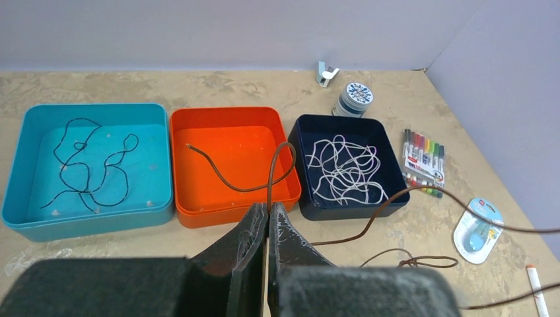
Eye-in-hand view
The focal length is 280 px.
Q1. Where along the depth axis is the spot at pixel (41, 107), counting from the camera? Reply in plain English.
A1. In this image, the depth of the spot at pixel (41, 107) is roughly 40.1 cm.

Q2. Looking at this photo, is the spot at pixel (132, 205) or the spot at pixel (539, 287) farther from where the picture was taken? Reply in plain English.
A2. Given the spot at pixel (132, 205) and the spot at pixel (539, 287), the farther one from the lens is the spot at pixel (539, 287).

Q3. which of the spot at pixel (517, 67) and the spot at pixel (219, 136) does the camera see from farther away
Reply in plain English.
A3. Out of the spot at pixel (517, 67) and the spot at pixel (219, 136), the one further from the camera is the spot at pixel (517, 67).

